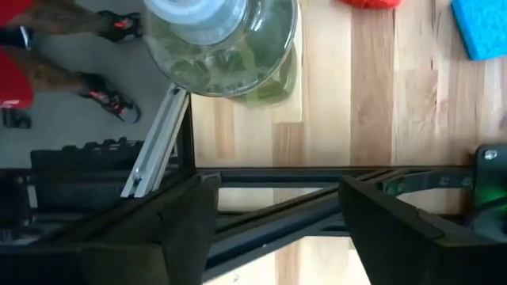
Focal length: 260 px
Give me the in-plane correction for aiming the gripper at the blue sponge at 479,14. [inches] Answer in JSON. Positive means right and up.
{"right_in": 8.0, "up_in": 3.3}
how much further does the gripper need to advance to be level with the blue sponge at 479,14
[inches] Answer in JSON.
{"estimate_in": 7.1}
